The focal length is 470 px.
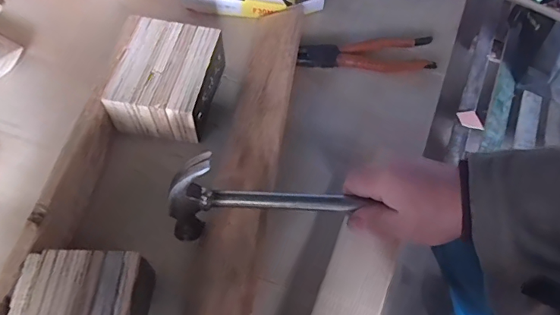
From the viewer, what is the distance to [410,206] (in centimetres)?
39.4

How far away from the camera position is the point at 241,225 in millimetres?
451

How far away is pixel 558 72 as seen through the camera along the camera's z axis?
1.115 metres

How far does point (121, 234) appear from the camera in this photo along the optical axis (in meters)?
0.489

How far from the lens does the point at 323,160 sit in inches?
20.57

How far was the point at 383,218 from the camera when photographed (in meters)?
0.419

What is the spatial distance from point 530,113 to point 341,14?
31.04 inches

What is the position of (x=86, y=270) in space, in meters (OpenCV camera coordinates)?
(-0.155, 0.091, 0.407)

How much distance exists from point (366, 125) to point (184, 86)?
20.6cm

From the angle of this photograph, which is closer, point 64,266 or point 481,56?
point 64,266

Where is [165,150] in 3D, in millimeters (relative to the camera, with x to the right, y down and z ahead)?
(-123, -8, 529)

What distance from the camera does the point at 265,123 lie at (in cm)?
50.8

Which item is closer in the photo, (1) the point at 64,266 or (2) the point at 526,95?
(1) the point at 64,266

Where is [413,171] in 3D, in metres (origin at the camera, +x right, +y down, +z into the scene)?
(0.121, 0.013, 0.417)

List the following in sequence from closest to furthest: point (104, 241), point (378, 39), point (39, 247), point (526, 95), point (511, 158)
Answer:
point (511, 158)
point (39, 247)
point (104, 241)
point (378, 39)
point (526, 95)

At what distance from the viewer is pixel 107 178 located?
1.708 feet

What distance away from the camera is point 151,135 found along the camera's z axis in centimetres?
53.9

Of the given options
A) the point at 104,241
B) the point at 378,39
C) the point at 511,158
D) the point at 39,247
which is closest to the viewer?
the point at 511,158

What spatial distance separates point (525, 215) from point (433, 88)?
249 millimetres

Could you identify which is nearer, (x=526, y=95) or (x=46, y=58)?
(x=46, y=58)

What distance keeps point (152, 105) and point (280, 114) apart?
0.425 ft

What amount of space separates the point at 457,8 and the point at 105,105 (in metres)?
0.464

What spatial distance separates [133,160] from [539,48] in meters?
1.096
